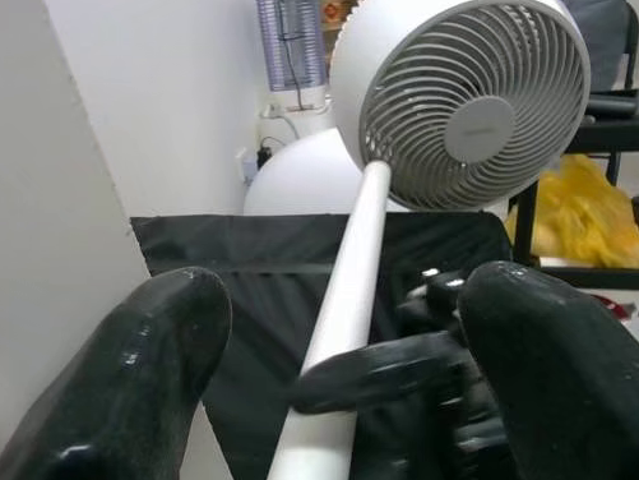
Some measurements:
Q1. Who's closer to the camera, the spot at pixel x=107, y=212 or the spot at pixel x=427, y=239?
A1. the spot at pixel x=107, y=212

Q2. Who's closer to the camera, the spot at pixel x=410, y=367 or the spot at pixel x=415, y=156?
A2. the spot at pixel x=410, y=367

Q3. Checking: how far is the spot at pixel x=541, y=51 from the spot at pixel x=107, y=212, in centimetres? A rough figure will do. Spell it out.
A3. fifty-two centimetres

